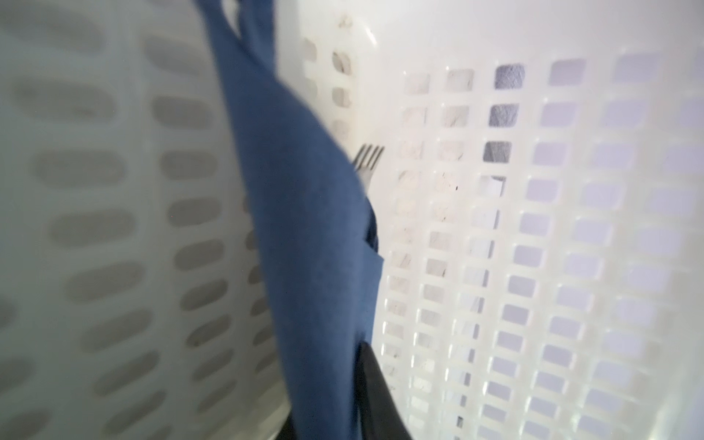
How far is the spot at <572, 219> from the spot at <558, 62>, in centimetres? Approx. 4.4 centimetres.
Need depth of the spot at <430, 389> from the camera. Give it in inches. Approx. 4.9 inches.
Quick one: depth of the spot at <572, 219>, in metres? Approx. 0.078 metres.
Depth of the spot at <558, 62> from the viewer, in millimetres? Approx. 72 millimetres.
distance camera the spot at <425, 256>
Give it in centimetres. Approx. 11.0 centimetres.
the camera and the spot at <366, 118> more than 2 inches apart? Yes.
